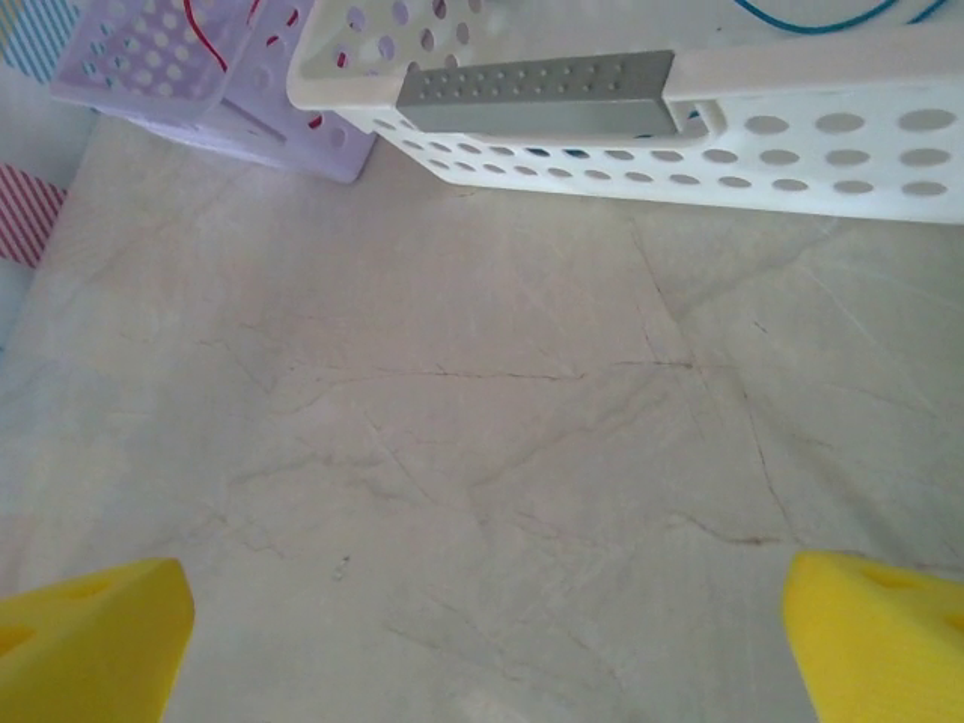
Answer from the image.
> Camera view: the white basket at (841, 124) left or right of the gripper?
right
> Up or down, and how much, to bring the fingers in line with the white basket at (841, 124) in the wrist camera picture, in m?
0.063 up
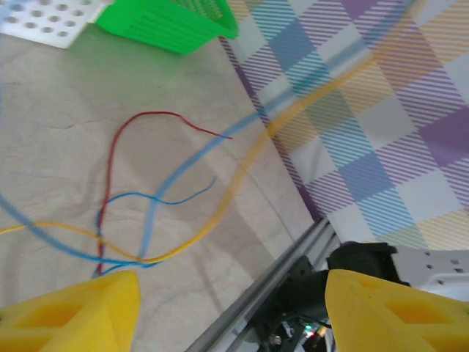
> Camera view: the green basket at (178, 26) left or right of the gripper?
left
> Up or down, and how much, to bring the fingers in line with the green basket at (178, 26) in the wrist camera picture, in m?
0.086 up
